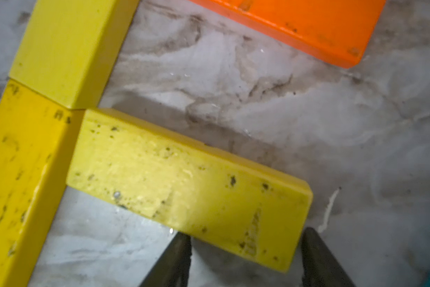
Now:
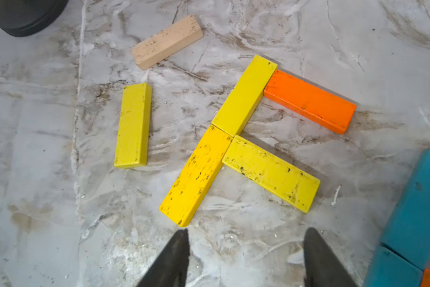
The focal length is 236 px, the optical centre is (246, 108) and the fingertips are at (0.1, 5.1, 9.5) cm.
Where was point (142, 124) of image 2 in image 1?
out of view
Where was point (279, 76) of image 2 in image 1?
out of view
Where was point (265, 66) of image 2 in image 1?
out of view
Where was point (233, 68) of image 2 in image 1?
out of view
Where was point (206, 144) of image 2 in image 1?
[5, 134]
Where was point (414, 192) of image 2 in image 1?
out of view
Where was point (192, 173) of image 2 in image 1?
out of view
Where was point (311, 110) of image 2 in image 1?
[267, 13]
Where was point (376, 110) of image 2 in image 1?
out of view
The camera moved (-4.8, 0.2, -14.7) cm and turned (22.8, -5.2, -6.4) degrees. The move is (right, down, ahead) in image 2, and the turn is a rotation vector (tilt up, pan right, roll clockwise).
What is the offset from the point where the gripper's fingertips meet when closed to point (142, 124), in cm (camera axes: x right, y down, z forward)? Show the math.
Same point in image 1: out of view, so can't triangulate
Depth: about 25.9 cm
Right of the camera: about -11.4 cm
Down from the camera: about 1.6 cm
From the fingertips = (right, down, depth) - fingertips = (-11.4, 1.6, 25.9) - (0.1, 5.1, 9.5) = (-11.5, -3.5, 16.4) cm
Between the fingers? no
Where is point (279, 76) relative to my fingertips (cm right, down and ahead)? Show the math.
Same point in image 1: out of view, so can't triangulate
Depth: about 25.4 cm
Right of the camera: about 3.6 cm
Down from the camera: about -3.2 cm
From the fingertips = (right, down, depth) - fingertips = (3.6, -3.2, 25.4) - (0.1, 5.1, 9.5) = (3.5, -8.3, 15.9) cm
Between the fingers? no
